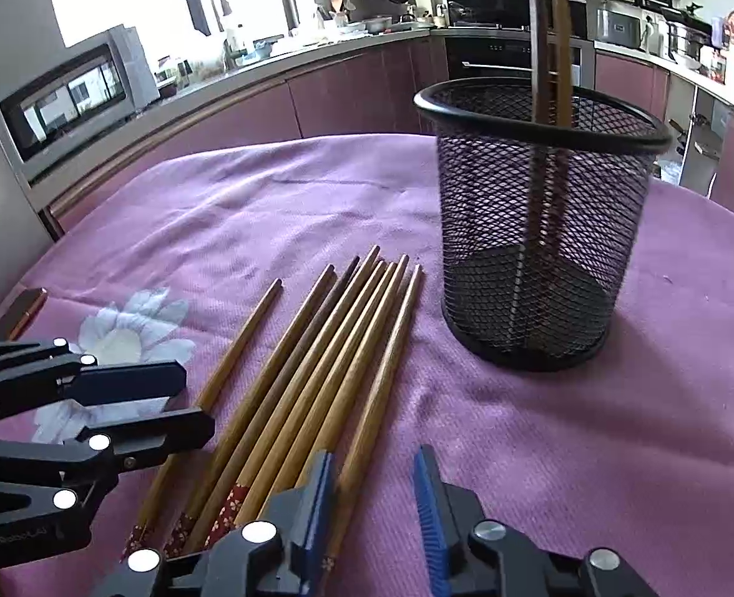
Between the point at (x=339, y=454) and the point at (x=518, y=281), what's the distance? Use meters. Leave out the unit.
0.086

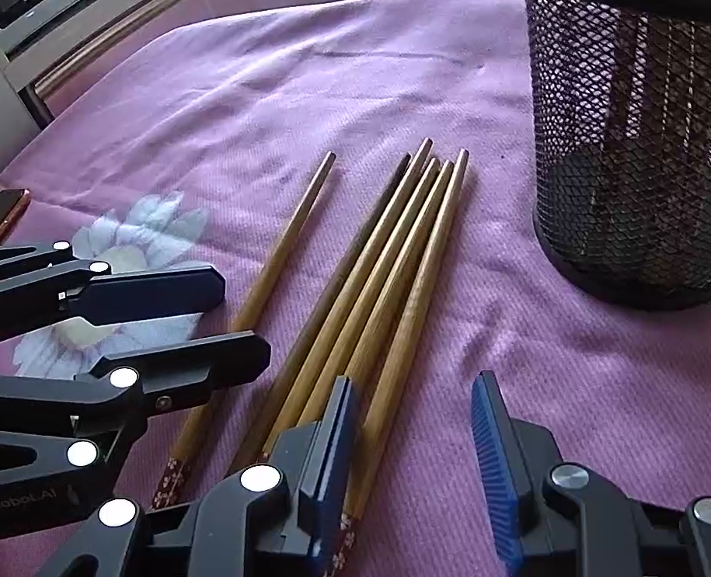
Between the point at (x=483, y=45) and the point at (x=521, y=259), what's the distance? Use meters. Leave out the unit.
0.160

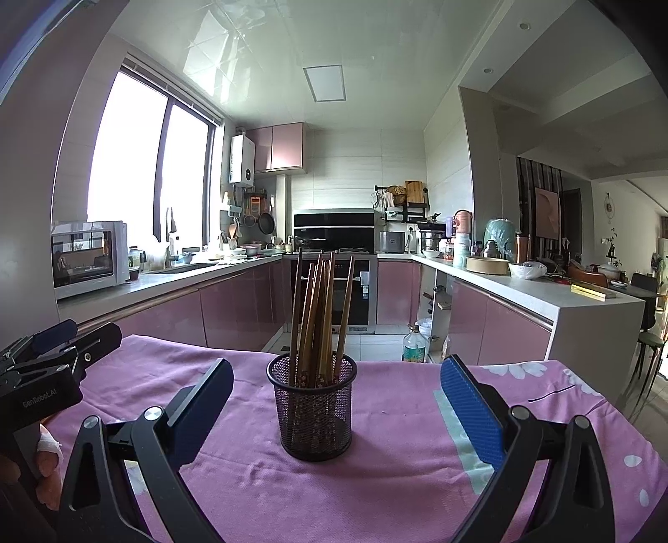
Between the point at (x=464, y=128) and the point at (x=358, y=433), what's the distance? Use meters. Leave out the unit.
2.021

